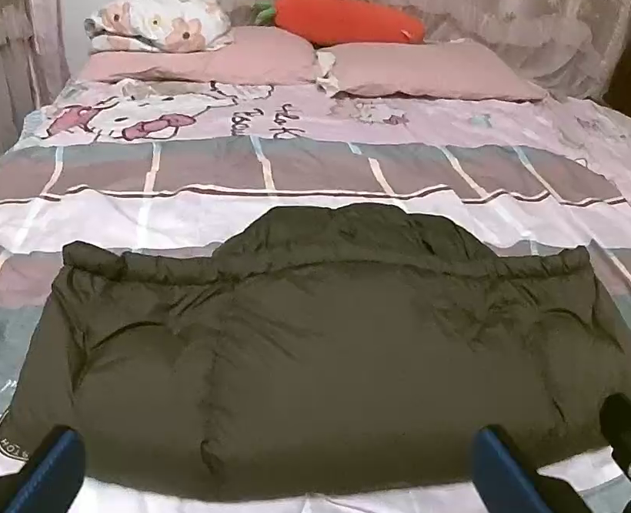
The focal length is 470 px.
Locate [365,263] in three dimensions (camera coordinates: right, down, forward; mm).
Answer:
(43, 5, 406)

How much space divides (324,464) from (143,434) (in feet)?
0.461

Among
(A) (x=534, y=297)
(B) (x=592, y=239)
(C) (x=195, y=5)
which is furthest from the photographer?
(C) (x=195, y=5)

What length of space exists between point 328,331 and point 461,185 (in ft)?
1.950

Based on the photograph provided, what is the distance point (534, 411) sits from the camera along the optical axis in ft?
1.189

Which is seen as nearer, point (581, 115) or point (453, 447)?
point (453, 447)

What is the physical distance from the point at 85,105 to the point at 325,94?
623mm

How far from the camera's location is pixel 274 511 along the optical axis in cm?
36.6

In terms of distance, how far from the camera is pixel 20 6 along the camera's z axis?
1246 mm

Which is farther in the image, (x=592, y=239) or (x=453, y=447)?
(x=592, y=239)

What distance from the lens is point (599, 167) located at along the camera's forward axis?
3.369 feet

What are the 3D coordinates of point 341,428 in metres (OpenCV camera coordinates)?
(0.020, 0.126, 0.331)

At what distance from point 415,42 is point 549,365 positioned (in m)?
1.328

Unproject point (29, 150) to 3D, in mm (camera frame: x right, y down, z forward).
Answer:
(-598, -237, 851)

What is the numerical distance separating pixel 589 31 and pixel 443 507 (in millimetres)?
1848

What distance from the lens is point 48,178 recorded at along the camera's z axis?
764mm

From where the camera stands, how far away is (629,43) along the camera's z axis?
59.90 inches

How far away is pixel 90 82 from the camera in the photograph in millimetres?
1157

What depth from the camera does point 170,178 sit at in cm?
77.5

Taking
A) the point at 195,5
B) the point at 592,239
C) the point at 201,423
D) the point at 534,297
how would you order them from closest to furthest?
the point at 201,423 → the point at 534,297 → the point at 592,239 → the point at 195,5

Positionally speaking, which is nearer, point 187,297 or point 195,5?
point 187,297

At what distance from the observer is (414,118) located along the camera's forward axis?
44.48 inches

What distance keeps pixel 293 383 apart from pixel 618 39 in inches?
78.35
